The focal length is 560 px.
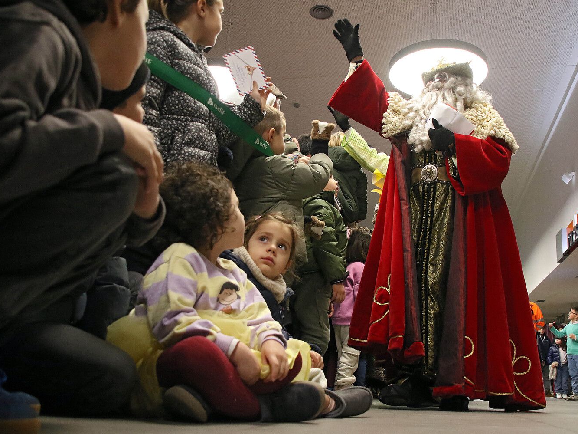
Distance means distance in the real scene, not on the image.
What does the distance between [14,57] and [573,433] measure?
133cm

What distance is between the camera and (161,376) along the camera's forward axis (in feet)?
3.99

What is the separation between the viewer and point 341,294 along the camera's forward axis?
3.14 metres

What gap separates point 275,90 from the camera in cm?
231

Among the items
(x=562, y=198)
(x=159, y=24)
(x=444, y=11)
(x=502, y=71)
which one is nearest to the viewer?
(x=159, y=24)

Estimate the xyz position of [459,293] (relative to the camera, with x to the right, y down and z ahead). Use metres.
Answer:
(0.77, 0.34, 2.53)

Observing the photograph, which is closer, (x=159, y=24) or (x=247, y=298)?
(x=247, y=298)

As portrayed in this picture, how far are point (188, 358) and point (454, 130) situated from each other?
2.02 m

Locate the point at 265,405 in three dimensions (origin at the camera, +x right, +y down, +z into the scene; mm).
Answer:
(-55, 439, 1304)

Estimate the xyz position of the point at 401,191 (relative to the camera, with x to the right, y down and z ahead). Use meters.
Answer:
(0.56, -0.13, 2.76)

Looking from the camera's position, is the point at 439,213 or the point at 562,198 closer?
the point at 439,213

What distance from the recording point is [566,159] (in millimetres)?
7937

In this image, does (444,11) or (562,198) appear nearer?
(444,11)

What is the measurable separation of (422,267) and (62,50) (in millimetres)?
2217

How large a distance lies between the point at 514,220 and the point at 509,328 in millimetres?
10980

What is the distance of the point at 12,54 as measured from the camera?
2.13 ft

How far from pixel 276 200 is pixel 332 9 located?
12.1 feet

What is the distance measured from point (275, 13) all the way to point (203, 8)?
3711 mm

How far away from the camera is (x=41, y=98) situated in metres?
0.68

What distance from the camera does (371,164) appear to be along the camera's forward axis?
3749 mm

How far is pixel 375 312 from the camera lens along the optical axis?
2.57 m

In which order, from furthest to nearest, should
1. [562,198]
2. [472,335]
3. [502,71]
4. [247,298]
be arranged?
[562,198] → [502,71] → [472,335] → [247,298]

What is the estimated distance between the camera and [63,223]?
727mm
